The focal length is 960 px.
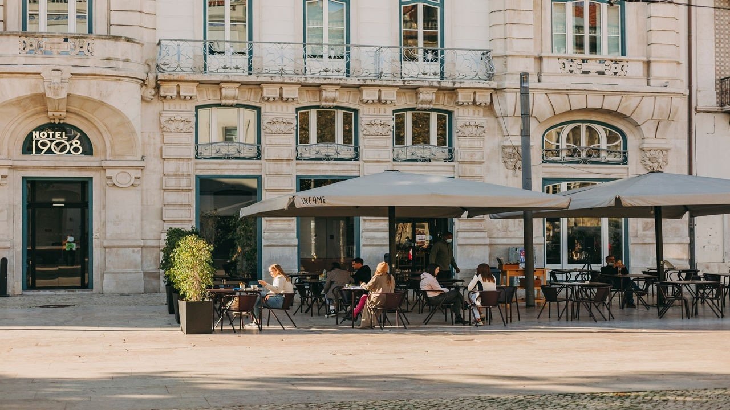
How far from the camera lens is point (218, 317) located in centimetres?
1631

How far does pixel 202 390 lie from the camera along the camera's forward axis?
30.8ft

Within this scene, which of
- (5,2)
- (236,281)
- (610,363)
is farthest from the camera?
(5,2)

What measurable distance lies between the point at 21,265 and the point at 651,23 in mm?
17552

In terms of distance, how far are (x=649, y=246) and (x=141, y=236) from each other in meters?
13.5

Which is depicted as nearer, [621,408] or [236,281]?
[621,408]

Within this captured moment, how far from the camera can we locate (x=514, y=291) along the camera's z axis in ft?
53.0

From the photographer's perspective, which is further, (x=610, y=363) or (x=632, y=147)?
(x=632, y=147)

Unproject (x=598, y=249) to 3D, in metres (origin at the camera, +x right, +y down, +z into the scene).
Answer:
(6.42, 1.21, 26.25)

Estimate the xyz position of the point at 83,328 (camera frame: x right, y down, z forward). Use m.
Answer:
(-4.46, 1.95, 15.12)

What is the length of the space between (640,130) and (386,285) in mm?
13524

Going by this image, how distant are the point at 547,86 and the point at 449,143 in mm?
2965

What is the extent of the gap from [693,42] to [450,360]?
18.2 m

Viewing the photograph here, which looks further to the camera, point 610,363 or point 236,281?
point 236,281

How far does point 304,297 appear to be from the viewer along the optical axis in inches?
695

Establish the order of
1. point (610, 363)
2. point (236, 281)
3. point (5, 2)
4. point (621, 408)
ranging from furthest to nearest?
1. point (5, 2)
2. point (236, 281)
3. point (610, 363)
4. point (621, 408)

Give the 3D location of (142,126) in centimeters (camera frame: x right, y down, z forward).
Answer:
(-544, -193, 2339)

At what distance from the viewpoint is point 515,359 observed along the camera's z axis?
37.9 feet

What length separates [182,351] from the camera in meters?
12.3

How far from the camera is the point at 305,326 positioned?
15.4m

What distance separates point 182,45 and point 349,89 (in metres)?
4.32

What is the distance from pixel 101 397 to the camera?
29.7 ft

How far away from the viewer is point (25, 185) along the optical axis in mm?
22891
